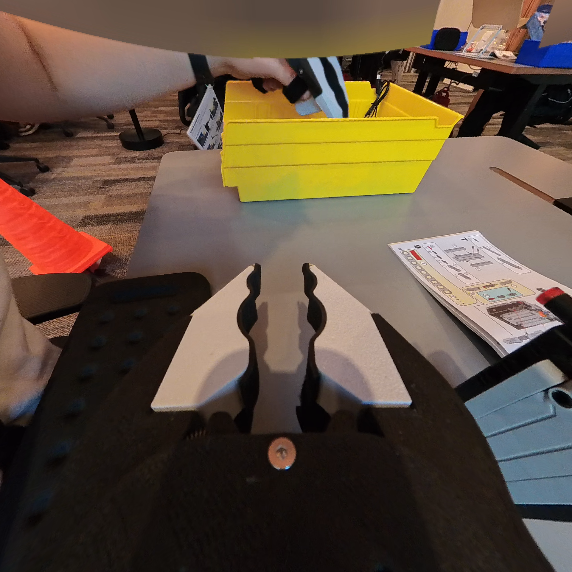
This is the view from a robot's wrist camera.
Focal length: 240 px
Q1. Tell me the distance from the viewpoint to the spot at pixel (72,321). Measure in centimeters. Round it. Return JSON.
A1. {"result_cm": 101}

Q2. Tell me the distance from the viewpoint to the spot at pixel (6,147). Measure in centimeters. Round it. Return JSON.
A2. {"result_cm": 213}

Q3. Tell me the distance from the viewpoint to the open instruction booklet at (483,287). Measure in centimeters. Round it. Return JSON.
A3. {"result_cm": 23}

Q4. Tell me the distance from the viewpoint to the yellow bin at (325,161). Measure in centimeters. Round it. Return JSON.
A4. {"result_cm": 30}

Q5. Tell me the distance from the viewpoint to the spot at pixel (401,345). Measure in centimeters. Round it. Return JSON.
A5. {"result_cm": 8}

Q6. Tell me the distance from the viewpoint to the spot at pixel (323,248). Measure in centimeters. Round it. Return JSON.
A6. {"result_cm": 28}

